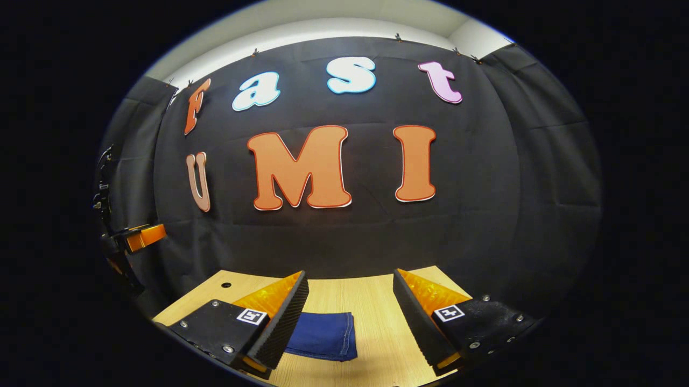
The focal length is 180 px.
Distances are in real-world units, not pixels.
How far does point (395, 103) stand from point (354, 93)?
0.168 meters

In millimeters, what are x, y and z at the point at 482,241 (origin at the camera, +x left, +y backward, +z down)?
(-716, -670, 256)

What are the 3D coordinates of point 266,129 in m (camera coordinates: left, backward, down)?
(0.307, -0.580, -0.304)

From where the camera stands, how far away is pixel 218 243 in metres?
0.674

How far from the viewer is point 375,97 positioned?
0.580 m

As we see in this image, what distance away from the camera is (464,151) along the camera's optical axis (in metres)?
0.608

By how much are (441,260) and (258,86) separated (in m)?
1.257

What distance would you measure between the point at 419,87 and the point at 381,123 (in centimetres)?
29.9

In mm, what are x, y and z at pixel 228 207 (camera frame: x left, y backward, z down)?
(511, -636, 49)

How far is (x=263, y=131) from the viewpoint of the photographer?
1.907 feet

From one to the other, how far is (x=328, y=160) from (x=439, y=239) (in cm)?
60.8

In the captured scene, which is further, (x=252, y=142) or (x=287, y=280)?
(x=252, y=142)

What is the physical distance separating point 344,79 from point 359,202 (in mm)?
598

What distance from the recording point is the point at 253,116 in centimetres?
57.1

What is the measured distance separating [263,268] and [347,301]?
0.429 m

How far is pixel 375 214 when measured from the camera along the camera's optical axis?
0.647 m

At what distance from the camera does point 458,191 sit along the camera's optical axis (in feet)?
2.088

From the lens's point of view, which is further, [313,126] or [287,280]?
[313,126]

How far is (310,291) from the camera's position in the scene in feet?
2.031

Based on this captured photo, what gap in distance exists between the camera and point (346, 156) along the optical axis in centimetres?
61.3
